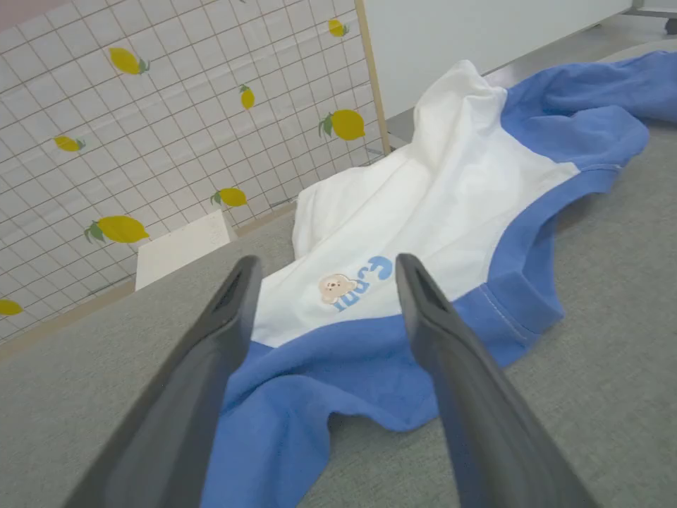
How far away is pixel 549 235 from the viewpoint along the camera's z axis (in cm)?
24.8

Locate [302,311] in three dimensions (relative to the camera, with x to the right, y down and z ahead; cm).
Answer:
(-2.5, 3.9, 23.5)

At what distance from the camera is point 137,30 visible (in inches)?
22.31

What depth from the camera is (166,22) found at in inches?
22.77

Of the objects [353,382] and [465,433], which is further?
[353,382]

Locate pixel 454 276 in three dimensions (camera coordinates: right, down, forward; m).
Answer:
(0.078, 0.015, 0.238)

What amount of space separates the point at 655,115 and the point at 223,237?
0.702m

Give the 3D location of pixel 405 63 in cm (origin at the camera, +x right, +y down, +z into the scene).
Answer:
(19.2, -55.2, 98.6)

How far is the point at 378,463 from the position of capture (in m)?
0.177

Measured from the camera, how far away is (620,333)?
0.193m

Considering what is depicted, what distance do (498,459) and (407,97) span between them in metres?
1.133

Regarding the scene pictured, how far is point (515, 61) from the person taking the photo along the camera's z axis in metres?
1.178

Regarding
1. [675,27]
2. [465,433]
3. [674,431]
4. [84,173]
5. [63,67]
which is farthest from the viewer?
[675,27]

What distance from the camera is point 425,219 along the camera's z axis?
0.276m

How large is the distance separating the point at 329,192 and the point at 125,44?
1.777ft

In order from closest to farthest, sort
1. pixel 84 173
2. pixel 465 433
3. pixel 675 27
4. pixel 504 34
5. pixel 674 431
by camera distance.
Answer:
pixel 465 433 < pixel 674 431 < pixel 84 173 < pixel 504 34 < pixel 675 27

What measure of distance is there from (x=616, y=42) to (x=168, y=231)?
1.653 m

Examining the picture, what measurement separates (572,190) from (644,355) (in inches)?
4.11

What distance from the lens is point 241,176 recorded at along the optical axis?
2.648ft

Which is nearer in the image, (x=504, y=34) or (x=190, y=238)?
(x=190, y=238)

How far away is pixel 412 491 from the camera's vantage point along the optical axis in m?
0.166

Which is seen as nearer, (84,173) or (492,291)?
(492,291)

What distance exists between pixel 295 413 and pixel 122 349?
7.21 inches
